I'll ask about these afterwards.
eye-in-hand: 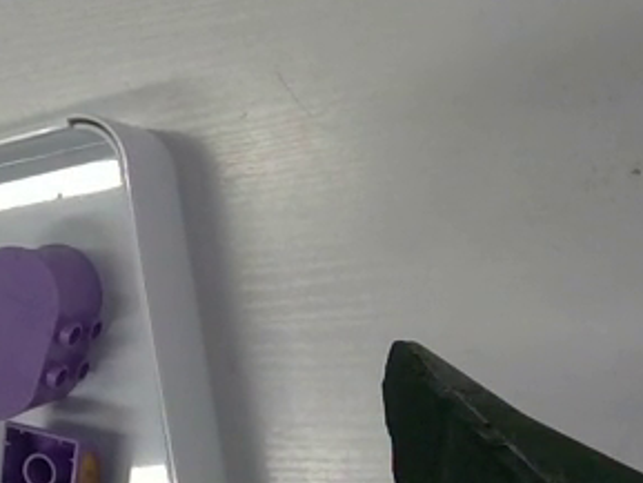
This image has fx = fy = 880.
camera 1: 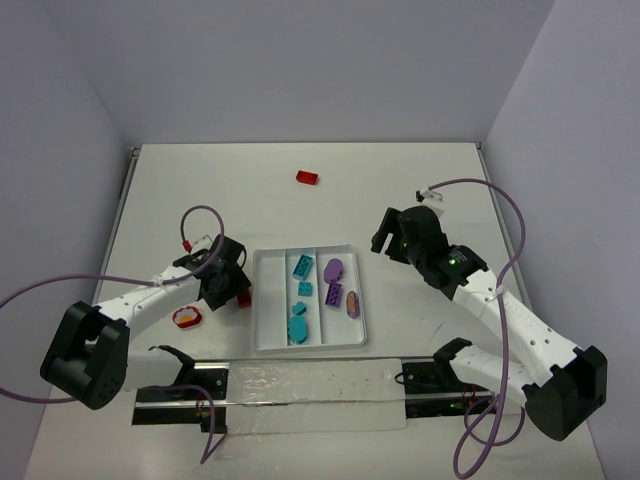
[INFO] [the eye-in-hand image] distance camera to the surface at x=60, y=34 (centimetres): 32.8
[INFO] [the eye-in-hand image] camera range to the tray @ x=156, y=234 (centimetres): 29.3
